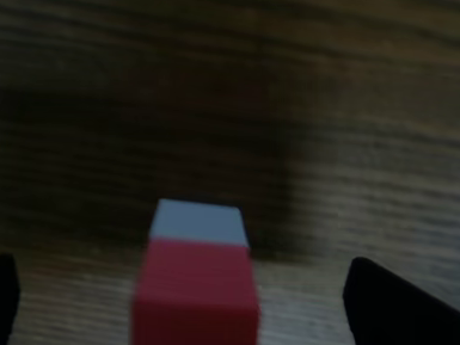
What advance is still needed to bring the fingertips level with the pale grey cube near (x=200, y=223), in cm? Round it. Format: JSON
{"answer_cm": 2}
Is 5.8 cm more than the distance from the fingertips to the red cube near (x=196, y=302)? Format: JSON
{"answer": true}
